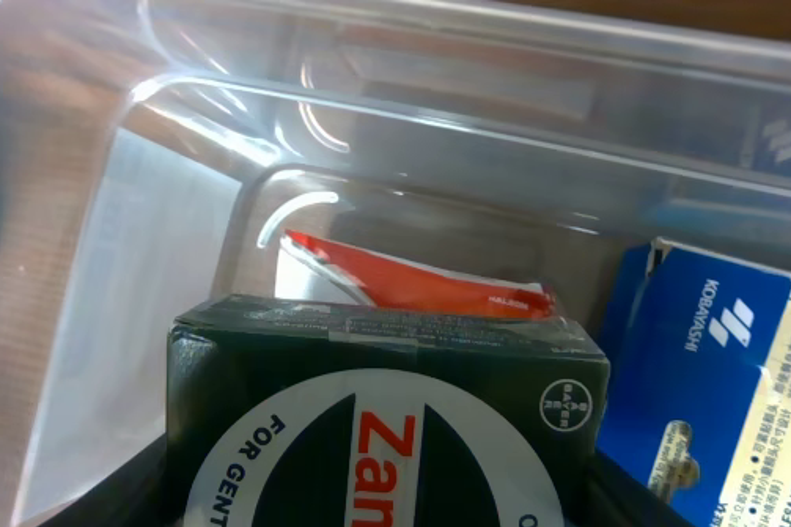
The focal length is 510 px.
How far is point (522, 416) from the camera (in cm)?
7.0
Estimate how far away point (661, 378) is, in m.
0.12
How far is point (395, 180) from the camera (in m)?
0.16
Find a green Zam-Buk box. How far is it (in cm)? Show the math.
Location: (382, 431)
Endpoints: (167, 430), (593, 438)
Size in pixels = sqrt((593 - 167)**2 + (438 - 430)**2) = 426 px
True size ~ 6.0 cm
Distance = focal length * true size / size in pixels = 510 * 6.0 / 426 = 7.2 cm
